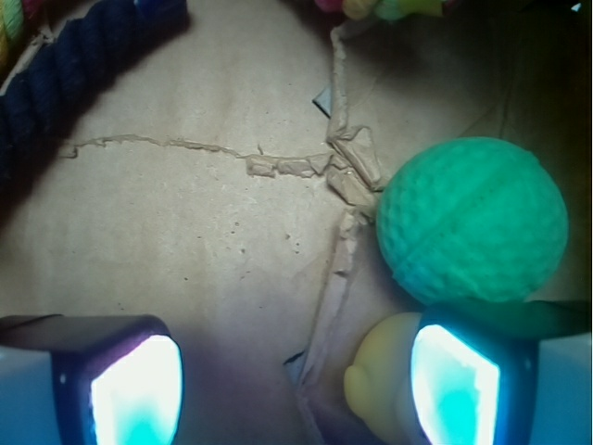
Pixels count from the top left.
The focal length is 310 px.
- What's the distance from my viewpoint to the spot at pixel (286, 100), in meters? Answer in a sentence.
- Seen from the camera, the spot at pixel (286, 100) lies at a depth of 0.139 meters.
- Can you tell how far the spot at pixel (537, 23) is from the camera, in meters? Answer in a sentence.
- The spot at pixel (537, 23) has a depth from the camera of 0.149 meters.
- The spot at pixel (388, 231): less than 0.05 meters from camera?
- Nope
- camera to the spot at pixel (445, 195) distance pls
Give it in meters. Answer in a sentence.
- The distance between the camera and the spot at pixel (445, 195) comes out to 0.088 meters.
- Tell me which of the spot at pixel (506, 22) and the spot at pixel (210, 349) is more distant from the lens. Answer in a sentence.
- As for the spot at pixel (506, 22) and the spot at pixel (210, 349), the farther away is the spot at pixel (506, 22).
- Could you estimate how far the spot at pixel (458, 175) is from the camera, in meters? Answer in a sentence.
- The distance between the lens and the spot at pixel (458, 175) is 0.089 meters.
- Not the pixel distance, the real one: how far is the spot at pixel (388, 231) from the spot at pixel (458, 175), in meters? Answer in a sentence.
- From the spot at pixel (388, 231) to the spot at pixel (458, 175) it is 0.027 meters.
